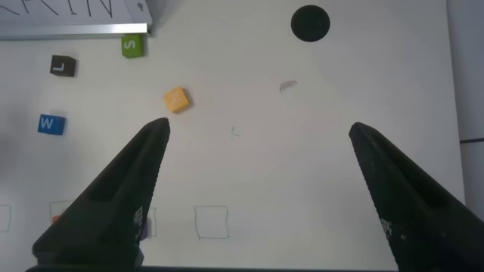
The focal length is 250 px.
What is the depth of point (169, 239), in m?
0.367
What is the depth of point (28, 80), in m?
0.401
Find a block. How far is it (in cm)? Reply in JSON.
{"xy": [51, 123], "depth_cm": 37.7}
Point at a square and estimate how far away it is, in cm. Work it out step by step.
Position in the image: (210, 214)
Edges: (211, 206), (212, 238)
Size in the image = √((212 - 211)² + (238 - 206)²) = 32 px
Actual size ≈ 4.8 cm
Distance = focal length × actual size / size in the image = 250 × 4.8 / 32 = 37.5 cm
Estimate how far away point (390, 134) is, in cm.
35.6
